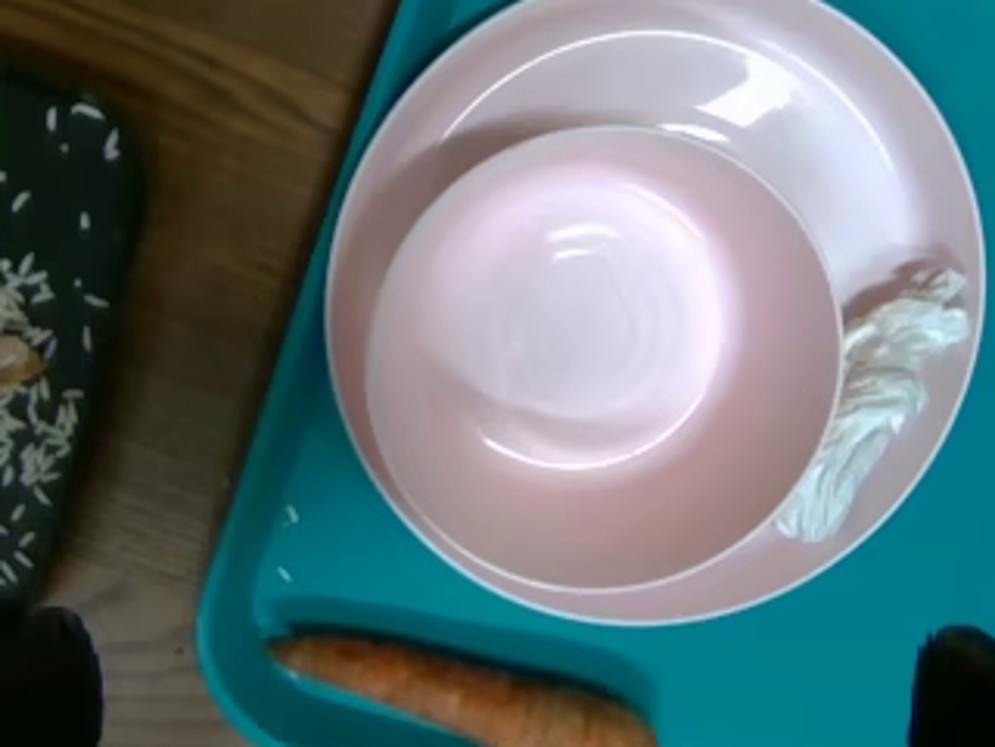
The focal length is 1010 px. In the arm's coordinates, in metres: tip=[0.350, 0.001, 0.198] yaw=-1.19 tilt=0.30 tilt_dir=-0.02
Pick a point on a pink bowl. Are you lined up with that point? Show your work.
Pink bowl: at (607, 309)
Spot straight below the gripper: (425, 304)
Gap right in the image ≈ 0.052 m
Gap up in the image ≈ -0.002 m
Image right, in the arm's axes = (cos(yaw), sin(yaw)) = (cos(-1.19), sin(-1.19)) = (0.372, -0.928)
Image up, in the arm's axes = (-sin(yaw), cos(yaw)) = (0.928, 0.372)
Move = gap right × image right + gap up × image up = 0.052 × (0.372, -0.928) + (-0.002) × (0.928, 0.372) = (0.017, -0.049) m
Target = tip + move = (0.350, 0.001) + (0.017, -0.049) = (0.367, -0.048) m
Distance to move = √(0.017² + (-0.049)²) = 0.052 m
Lined up (within 0.02 m)? 0.052 ≥ 0.02, so no
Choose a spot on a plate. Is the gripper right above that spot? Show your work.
Plate: at (704, 54)
Spot straight below the gripper: (425, 304)
Gap right in the image ≈ 0.075 m
Gap up in the image ≈ 0.069 m
Image right, in the arm's axes = (cos(yaw), sin(yaw)) = (cos(-1.19), sin(-1.19)) = (0.372, -0.928)
Image up, in the arm's axes = (-sin(yaw), cos(yaw)) = (0.928, 0.372)
Move = gap right × image right + gap up × image up = 0.075 × (0.372, -0.928) + 0.069 × (0.928, 0.372) = (0.092, -0.044) m
Target = tip + move = (0.350, 0.001) + (0.092, -0.044) = (0.442, -0.043) m
Distance to move = √(0.092² + (-0.044)²) = 0.102 m
Lined up (within 0.02 m)? 0.102 ≥ 0.02, so no
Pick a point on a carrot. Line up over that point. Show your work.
Carrot: at (545, 723)
Spot straight below the gripper: (425, 304)
Gap right in the image ≈ 0.035 m
Gap up in the image ≈ -0.126 m
Image right, in the arm's axes = (cos(yaw), sin(yaw)) = (cos(-1.19), sin(-1.19)) = (0.372, -0.928)
Image up, in the arm's axes = (-sin(yaw), cos(yaw)) = (0.928, 0.372)
Move = gap right × image right + gap up × image up = 0.035 × (0.372, -0.928) + (-0.126) × (0.928, 0.372) = (-0.104, -0.079) m
Target = tip + move = (0.350, 0.001) + (-0.104, -0.079) = (0.246, -0.078) m
Distance to move = √((-0.104)² + (-0.079)²) = 0.131 m
Lined up to begin with (within 0.02 m)? 0.131 ≥ 0.02, so no
